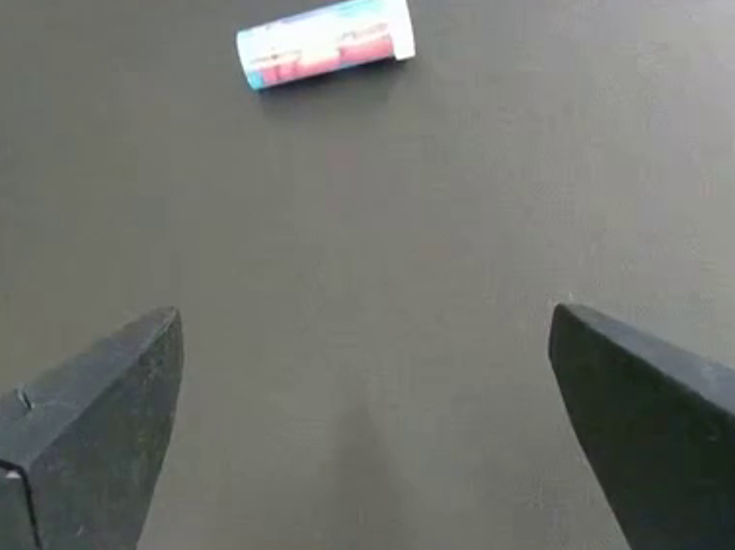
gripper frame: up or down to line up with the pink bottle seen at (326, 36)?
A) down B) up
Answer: B)
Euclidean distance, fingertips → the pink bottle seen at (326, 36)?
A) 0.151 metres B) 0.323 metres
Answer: A)
